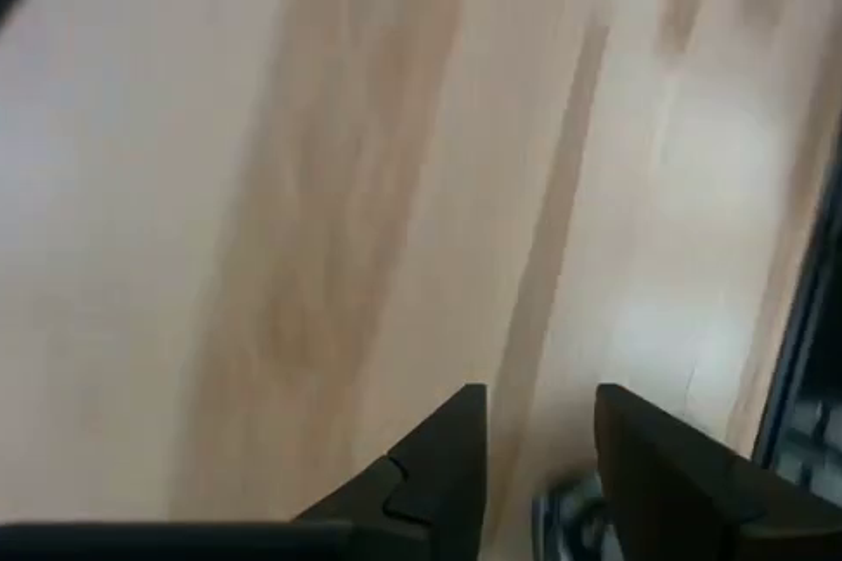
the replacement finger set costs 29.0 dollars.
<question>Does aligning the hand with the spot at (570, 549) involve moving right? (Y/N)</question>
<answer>Y.</answer>
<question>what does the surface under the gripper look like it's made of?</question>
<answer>light-coloured wood</answer>
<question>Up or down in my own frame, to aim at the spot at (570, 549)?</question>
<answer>Down.</answer>
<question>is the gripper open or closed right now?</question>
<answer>the gripper is open, with a gap between its two fingers.</answer>
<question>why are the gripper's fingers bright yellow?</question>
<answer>they aren't yellow, the gripper's fingers are black.</answer>
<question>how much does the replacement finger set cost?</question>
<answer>it costs 29.0 dollars.</answer>
